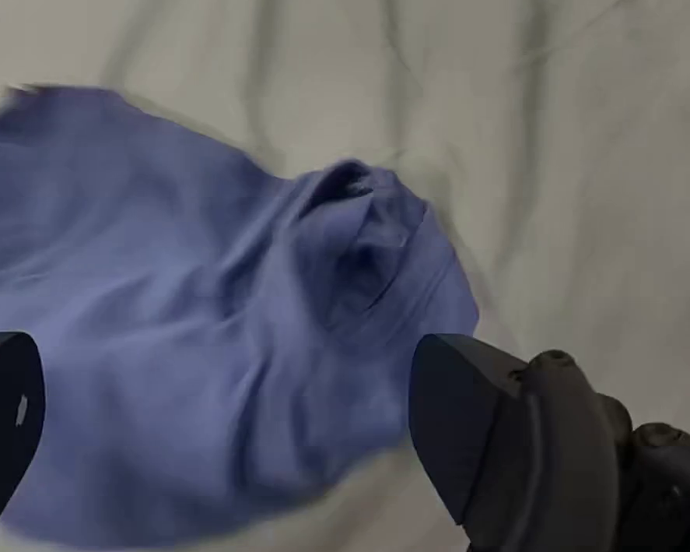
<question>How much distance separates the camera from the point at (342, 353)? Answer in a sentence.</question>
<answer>From the lens, the point at (342, 353) is about 163 mm away.</answer>
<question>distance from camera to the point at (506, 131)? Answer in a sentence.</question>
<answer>Looking through the camera, the point at (506, 131) is about 168 mm away.</answer>
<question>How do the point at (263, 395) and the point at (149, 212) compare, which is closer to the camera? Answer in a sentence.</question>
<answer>In the depth comparison of the point at (263, 395) and the point at (149, 212), the closer one is the point at (263, 395).</answer>
